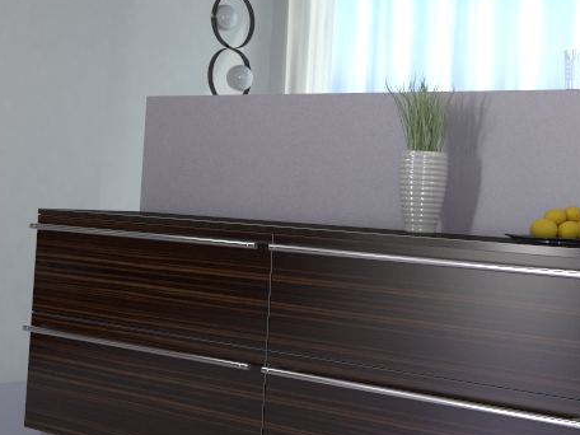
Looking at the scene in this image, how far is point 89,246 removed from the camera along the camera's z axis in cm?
387

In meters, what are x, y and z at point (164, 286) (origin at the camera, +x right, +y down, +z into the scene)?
(-0.39, 0.22, 3.63)

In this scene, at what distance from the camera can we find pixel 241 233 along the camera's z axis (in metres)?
3.43

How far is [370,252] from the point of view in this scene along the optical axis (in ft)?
10.2

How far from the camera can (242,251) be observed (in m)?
3.42

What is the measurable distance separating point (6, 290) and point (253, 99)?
198cm

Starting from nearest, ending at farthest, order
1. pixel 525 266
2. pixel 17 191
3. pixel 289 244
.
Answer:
pixel 525 266, pixel 289 244, pixel 17 191

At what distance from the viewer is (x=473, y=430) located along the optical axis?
2.89 meters

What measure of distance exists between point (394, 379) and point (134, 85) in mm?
4401

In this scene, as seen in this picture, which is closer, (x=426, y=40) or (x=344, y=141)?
(x=344, y=141)

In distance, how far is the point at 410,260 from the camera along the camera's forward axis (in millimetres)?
2969

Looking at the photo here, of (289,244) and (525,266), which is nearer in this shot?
(525,266)

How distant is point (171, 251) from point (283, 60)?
4445 millimetres

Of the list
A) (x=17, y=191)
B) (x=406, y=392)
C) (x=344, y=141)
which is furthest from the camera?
(x=17, y=191)

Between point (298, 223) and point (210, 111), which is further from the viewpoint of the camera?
point (210, 111)

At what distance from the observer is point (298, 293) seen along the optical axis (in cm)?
328

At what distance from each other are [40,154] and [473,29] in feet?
9.32

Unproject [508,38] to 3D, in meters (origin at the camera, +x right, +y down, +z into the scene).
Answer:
(1.32, -1.08, 6.71)

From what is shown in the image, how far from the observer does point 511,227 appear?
3.36 meters

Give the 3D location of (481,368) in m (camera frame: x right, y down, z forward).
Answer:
(0.49, 0.38, 2.88)

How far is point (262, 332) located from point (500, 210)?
2.62ft

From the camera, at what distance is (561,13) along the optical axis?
647 cm

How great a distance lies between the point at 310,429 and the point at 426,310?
1.71 ft
